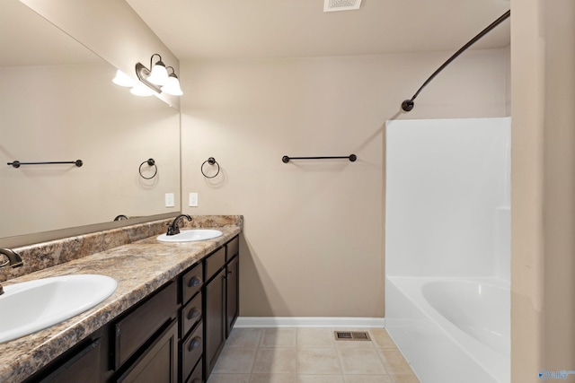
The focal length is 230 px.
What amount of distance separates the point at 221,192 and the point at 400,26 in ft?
6.47

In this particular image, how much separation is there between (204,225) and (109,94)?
3.90ft

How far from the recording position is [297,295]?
211 cm

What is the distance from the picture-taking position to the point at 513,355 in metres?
0.47

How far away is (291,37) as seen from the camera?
6.05 feet

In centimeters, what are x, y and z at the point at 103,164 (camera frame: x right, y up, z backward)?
(-110, 16, -138)

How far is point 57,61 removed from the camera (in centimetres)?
111

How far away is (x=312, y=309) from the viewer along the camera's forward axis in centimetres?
211

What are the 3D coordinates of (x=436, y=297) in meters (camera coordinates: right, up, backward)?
(1.19, -0.85, -1.84)

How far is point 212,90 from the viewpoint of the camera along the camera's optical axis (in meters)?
2.13

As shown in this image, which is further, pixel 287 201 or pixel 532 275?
pixel 287 201

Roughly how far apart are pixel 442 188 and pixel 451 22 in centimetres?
127

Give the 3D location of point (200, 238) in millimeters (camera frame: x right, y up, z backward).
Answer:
(-629, -339, -1667)

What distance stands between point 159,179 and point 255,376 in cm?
161

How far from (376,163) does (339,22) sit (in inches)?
45.3

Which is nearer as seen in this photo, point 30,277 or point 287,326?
point 30,277

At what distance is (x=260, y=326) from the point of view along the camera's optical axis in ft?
6.90

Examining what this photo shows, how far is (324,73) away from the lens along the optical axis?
2.09m

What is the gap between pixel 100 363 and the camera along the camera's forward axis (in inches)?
26.0

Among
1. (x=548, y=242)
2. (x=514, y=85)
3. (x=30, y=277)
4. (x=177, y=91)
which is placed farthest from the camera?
(x=177, y=91)

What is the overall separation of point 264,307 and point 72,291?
5.17ft

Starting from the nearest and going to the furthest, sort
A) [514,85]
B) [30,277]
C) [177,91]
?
[514,85] → [30,277] → [177,91]

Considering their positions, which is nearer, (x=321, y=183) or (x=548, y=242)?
(x=548, y=242)
